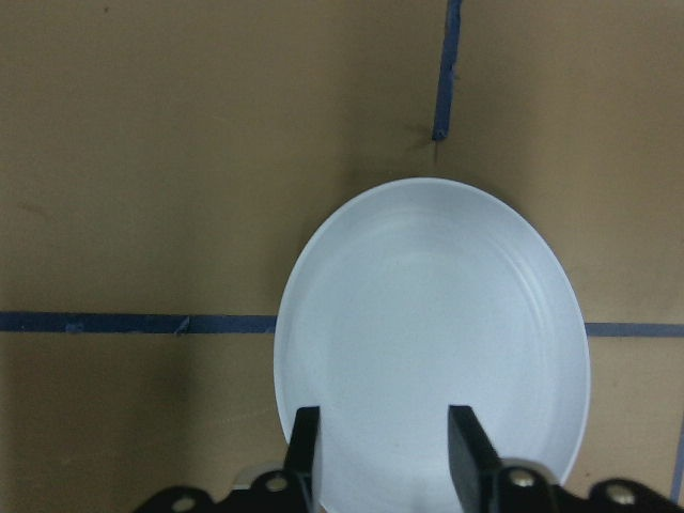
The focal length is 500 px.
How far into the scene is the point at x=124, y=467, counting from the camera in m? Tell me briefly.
0.280m, roughly.
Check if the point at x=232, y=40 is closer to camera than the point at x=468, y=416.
nope
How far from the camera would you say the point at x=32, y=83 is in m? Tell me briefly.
0.235m, roughly.
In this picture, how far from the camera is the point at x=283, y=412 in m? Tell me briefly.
Roughly 0.283m.
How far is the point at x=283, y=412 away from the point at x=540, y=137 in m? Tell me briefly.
~0.234m
